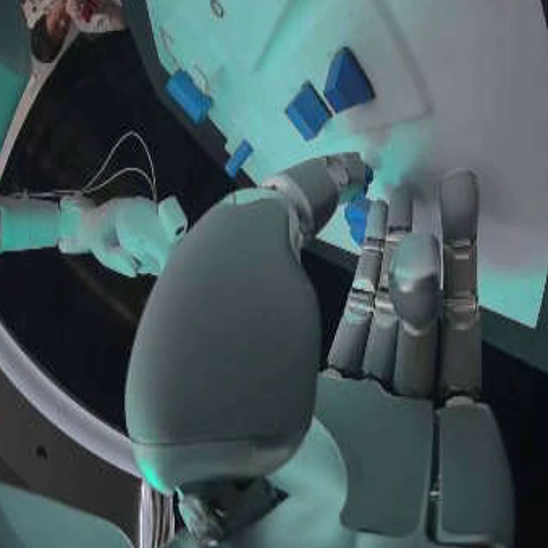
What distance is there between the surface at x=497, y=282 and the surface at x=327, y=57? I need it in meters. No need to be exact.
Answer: 0.16
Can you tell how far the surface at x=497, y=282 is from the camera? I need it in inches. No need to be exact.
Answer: 4
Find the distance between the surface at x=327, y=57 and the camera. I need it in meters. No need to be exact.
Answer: 0.08
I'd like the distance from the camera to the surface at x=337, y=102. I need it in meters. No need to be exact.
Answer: 0.08
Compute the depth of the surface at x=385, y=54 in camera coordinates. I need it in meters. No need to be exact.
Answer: 0.06
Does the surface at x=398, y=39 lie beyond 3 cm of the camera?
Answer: yep
